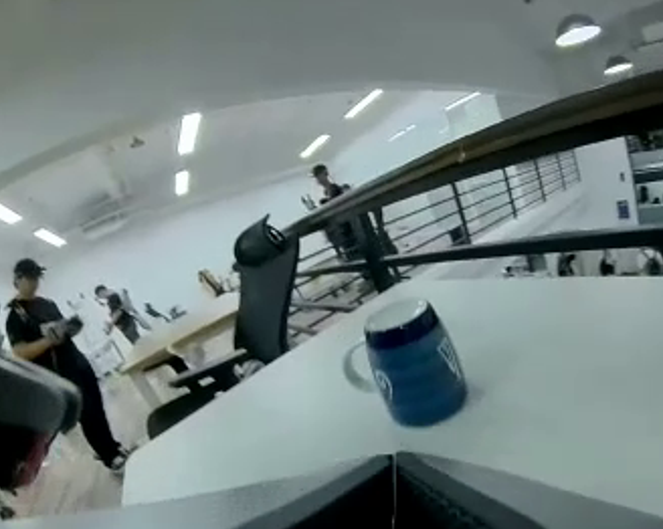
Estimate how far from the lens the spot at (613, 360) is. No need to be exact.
Its depth is about 19 centimetres.
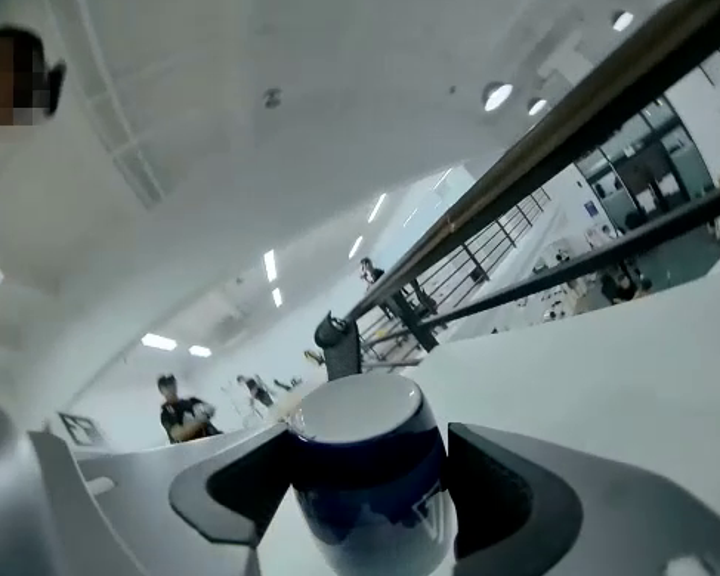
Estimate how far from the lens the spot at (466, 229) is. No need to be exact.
Its depth is about 43 centimetres.
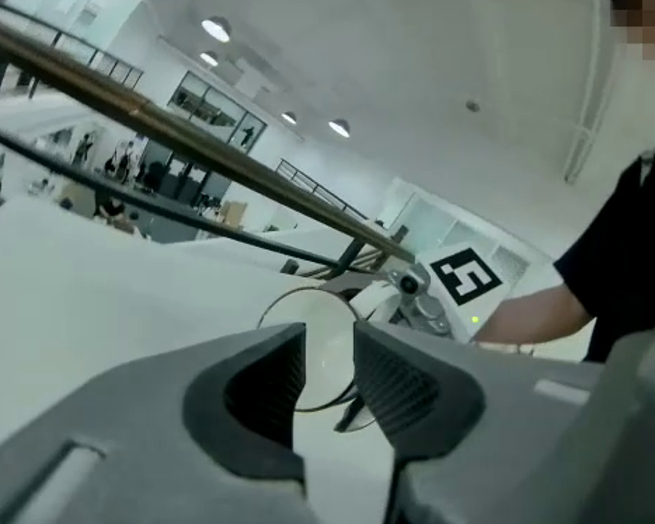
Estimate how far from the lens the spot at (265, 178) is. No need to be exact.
Its depth is about 54 centimetres.
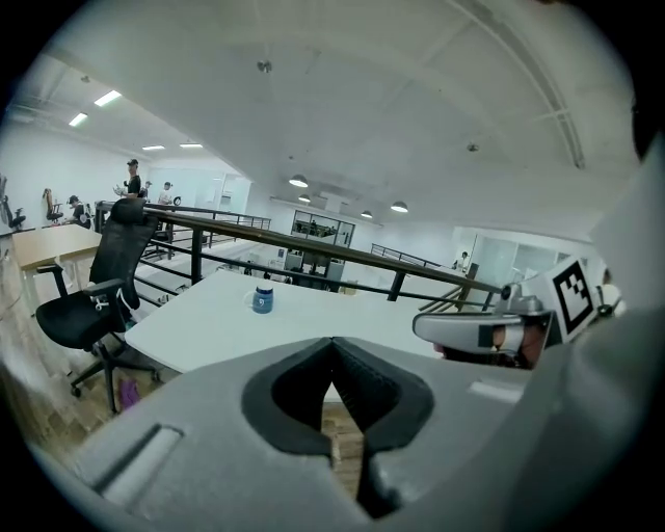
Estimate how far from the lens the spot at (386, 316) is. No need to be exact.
Its depth is about 82 centimetres.
